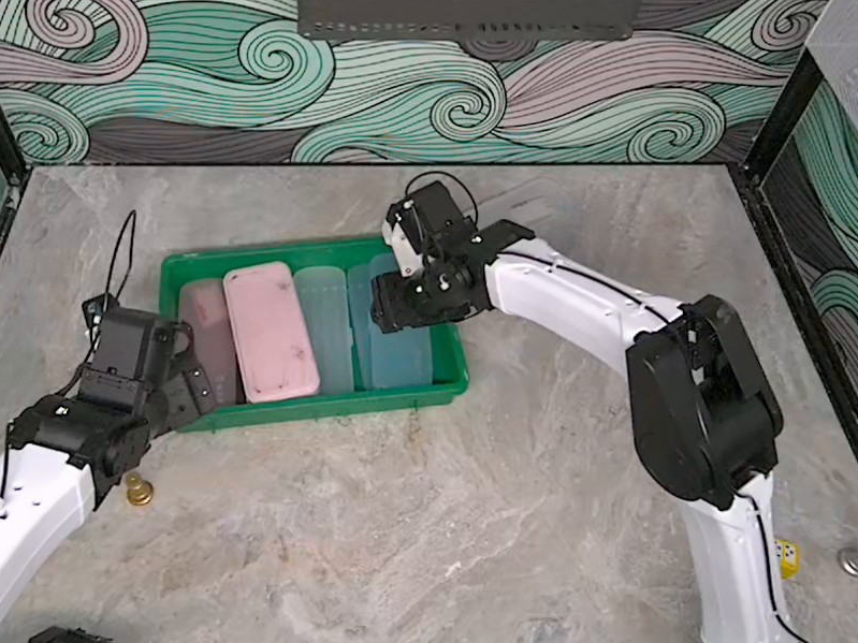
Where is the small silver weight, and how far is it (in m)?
(853, 560), 0.831 m
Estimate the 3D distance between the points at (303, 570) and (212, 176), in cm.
61.8
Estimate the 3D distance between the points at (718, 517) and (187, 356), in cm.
49.1
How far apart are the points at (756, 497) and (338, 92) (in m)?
0.788
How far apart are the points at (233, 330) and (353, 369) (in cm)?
16.0
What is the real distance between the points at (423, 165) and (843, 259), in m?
0.604
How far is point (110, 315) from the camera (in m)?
0.641
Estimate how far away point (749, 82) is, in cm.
116.4
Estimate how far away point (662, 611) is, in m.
0.817
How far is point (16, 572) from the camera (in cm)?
49.2
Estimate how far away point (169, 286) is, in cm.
102.3
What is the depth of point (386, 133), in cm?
122.7
